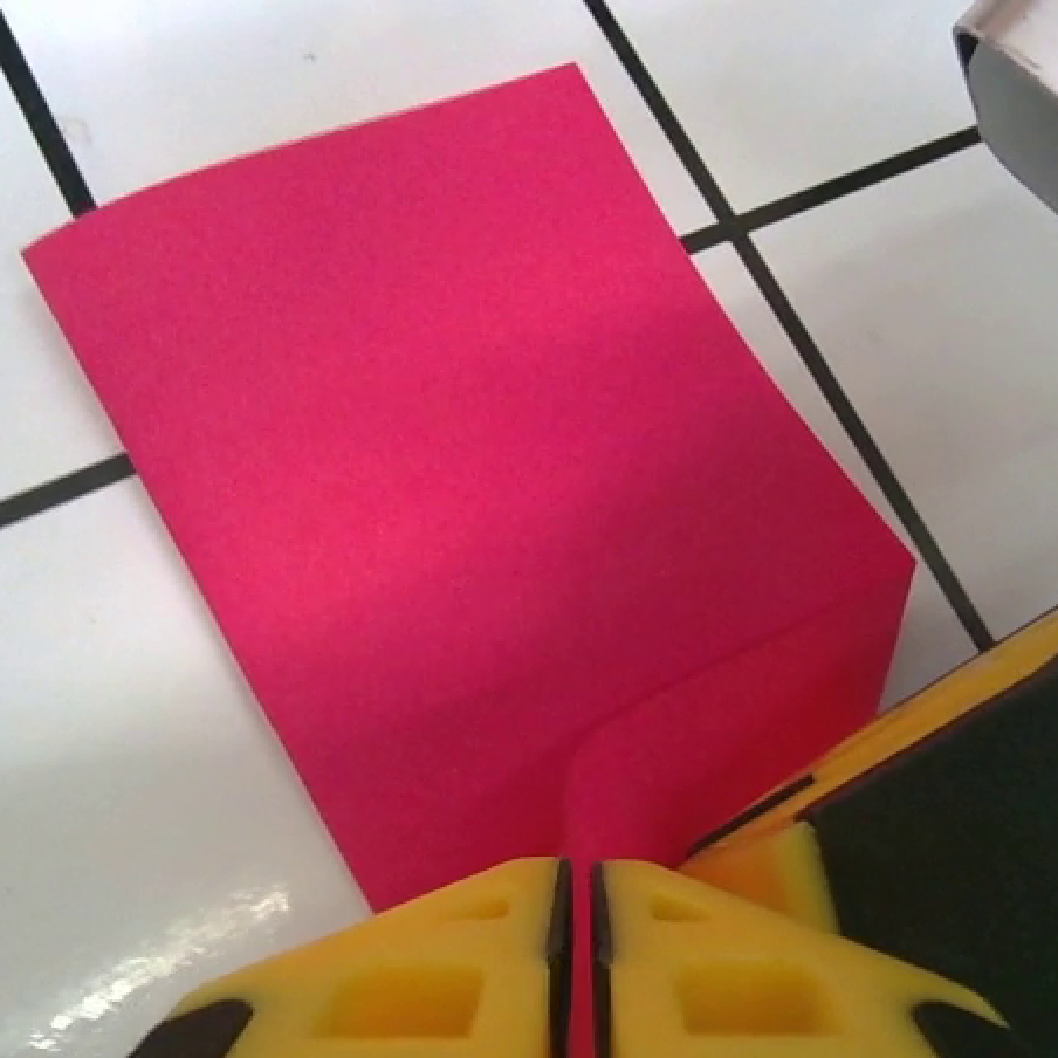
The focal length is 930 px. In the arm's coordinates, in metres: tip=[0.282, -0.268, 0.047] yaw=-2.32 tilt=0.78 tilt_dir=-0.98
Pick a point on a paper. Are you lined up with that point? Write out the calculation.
Paper: at (551, 591)
Going straight down, the gripper lands at: (520, 889)
Offset right in the picture ≈ 0.004 m
Offset up in the picture ≈ 0.043 m
Picture right, in the arm's axes = (cos(yaw), sin(yaw)) = (cos(-2.32), sin(-2.32)) = (-0.681, -0.732)
Picture up, in the arm's axes = (-sin(yaw), cos(yaw)) = (0.732, -0.681)
Move = offset right × picture right + offset up × picture up = 0.004 × (-0.681, -0.732) + 0.043 × (0.732, -0.681) = (0.029, -0.032) m
Target = tip + move = (0.282, -0.268) + (0.029, -0.032) = (0.311, -0.300) m
Distance to move = √(0.029² + (-0.032)²) = 0.043 m
Lined up (within 0.02 m)? 0.043 ≥ 0.02, so no
